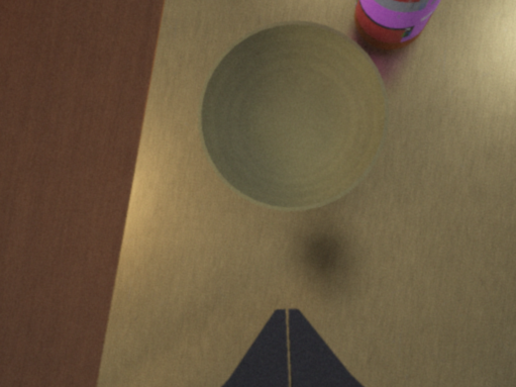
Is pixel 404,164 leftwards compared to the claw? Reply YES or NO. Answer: NO
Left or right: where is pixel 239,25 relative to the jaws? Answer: left
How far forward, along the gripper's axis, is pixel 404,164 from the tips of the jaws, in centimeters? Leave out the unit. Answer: 20.2
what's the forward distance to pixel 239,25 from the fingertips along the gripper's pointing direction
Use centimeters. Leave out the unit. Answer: 28.1
